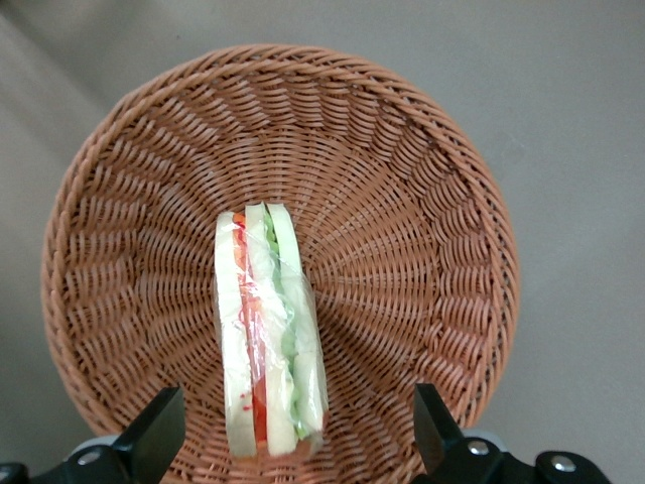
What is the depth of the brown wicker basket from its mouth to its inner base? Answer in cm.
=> 4.5
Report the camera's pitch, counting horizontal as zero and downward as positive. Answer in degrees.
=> 87
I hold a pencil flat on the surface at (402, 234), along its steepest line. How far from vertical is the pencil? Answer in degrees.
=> 84
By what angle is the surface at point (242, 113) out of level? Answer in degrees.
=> 63
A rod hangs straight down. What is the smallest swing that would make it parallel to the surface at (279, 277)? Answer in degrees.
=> 50
